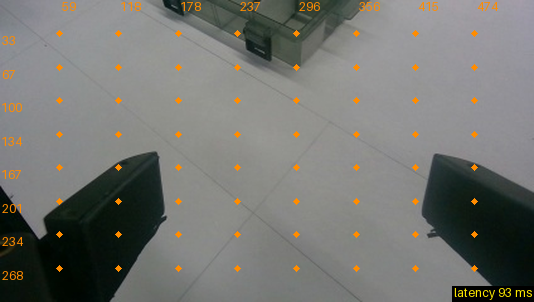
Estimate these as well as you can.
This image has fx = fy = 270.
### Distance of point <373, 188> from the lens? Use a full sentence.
Measured from the camera, point <373, 188> is 0.192 metres away.

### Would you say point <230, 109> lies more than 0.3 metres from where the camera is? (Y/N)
N.

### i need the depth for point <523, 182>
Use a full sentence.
Measured from the camera, point <523, 182> is 0.186 metres away.

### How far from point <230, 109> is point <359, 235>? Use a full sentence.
The Euclidean distance from point <359, 235> to point <230, 109> measures 0.138 metres.

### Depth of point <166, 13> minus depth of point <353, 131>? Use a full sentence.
The distance from the camera to point <166, 13> exceeds that to point <353, 131> by 0.083 metres.

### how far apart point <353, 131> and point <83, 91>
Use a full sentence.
distance from point <353, 131> to point <83, 91> is roughly 0.245 metres

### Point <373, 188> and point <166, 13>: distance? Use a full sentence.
Between point <373, 188> and point <166, 13>, the distance is 0.275 metres.

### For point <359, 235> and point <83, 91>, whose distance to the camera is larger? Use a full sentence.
Of point <359, 235> and point <83, 91>, the one with the larger depth is point <83, 91>.

